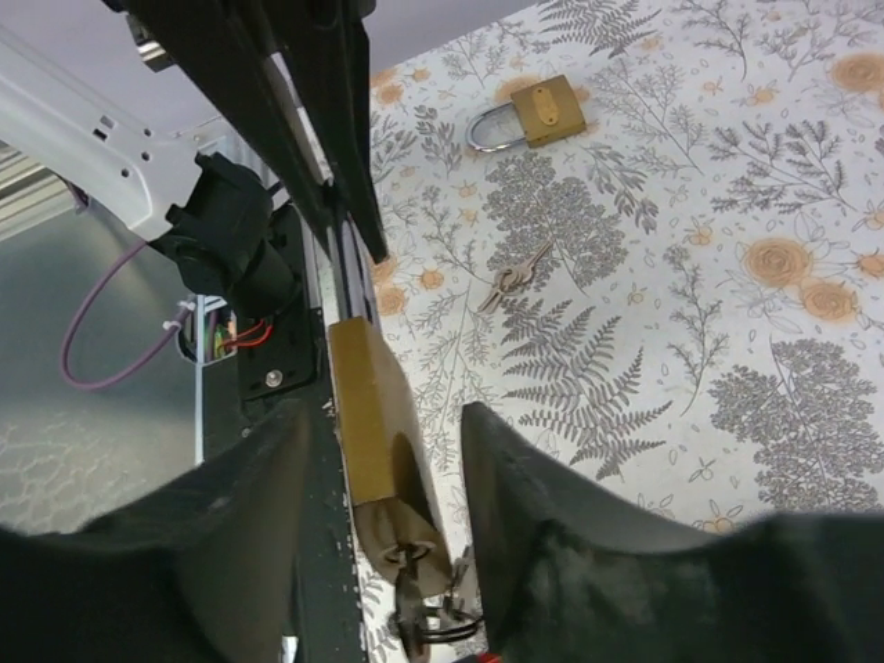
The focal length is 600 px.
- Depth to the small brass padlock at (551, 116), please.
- 521mm.
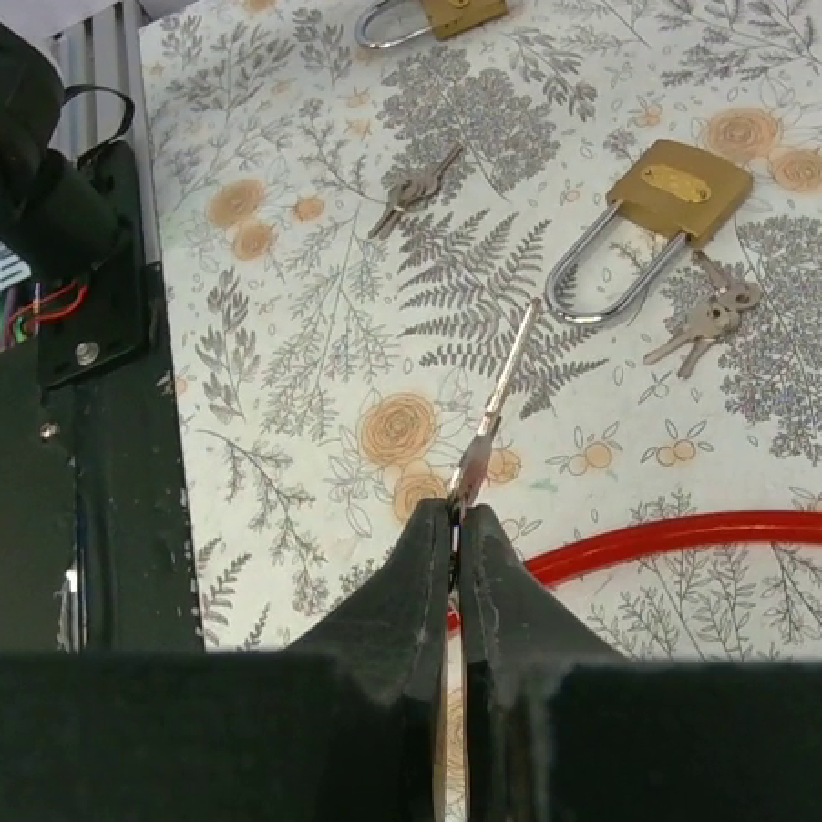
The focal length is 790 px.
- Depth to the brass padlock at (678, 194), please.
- 389mm.
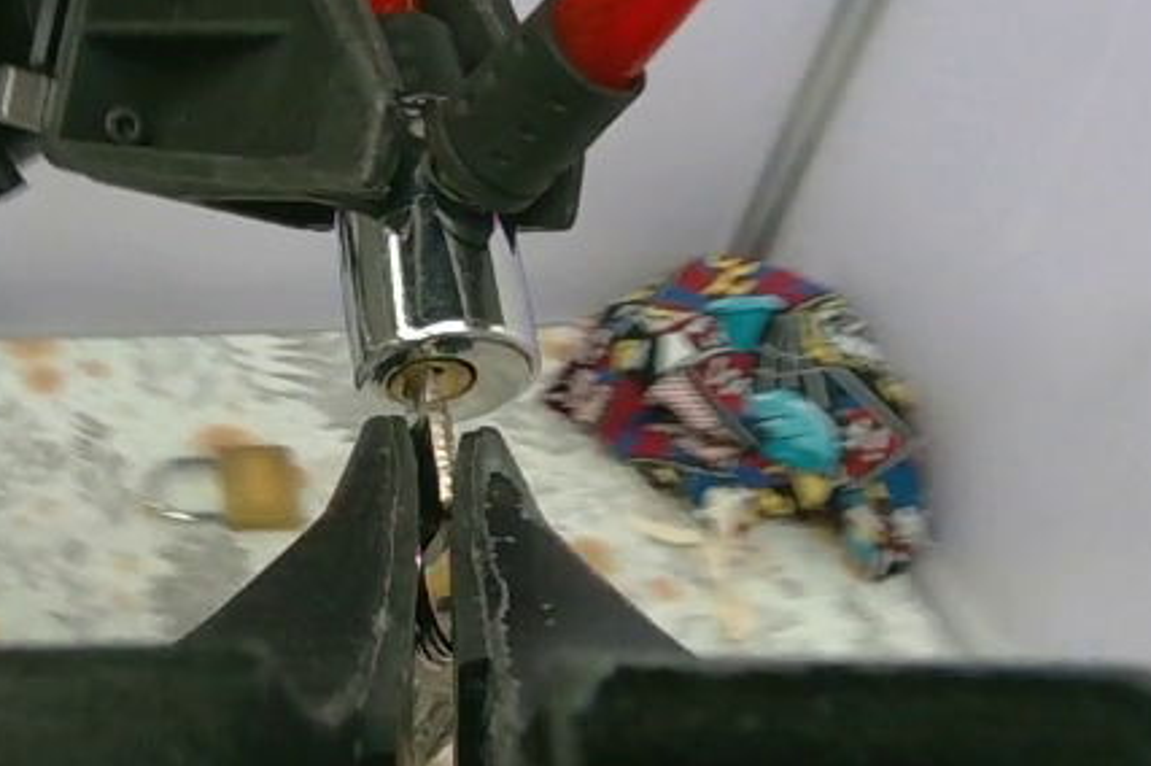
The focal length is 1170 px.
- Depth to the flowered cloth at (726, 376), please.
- 878mm.
